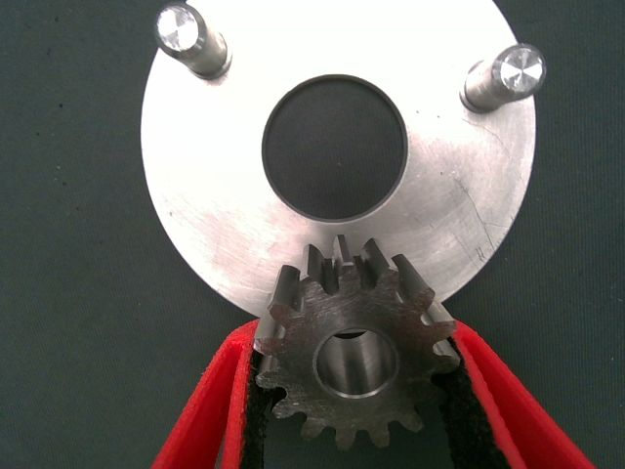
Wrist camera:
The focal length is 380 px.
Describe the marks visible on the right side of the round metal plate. Thin dark scratches
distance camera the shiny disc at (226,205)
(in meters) 0.137 metres.
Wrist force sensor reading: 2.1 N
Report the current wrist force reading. 2.1 N
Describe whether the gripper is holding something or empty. The gripper is closed around a metal gear.
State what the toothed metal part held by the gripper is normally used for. It is normally used to transmit rotation and torque by meshing with other toothed parts.
